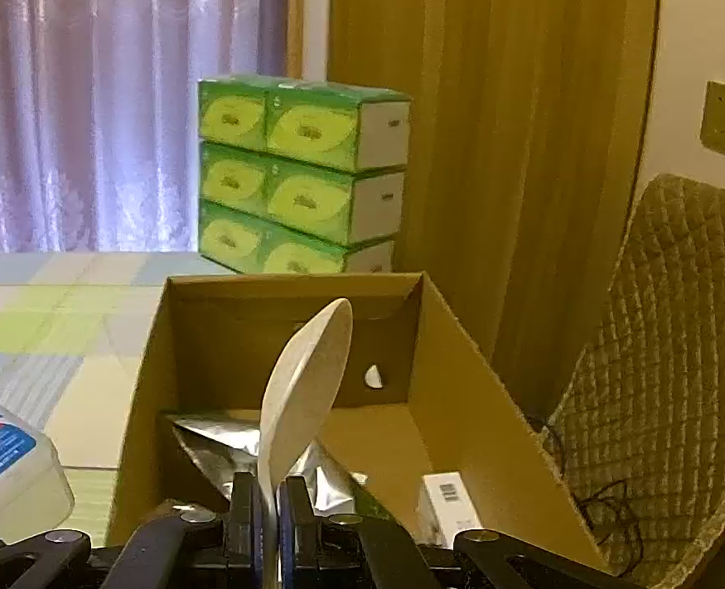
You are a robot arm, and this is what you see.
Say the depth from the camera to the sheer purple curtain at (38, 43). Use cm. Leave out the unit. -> 139.7
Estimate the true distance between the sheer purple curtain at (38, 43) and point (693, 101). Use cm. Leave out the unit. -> 151.3
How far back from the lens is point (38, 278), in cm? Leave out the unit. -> 74.7
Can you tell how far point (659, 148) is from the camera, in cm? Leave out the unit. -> 86.2
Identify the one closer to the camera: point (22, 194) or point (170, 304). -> point (170, 304)
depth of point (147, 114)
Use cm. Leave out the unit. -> 156.0
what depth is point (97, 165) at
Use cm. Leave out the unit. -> 161.5
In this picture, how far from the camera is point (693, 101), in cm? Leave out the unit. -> 77.0
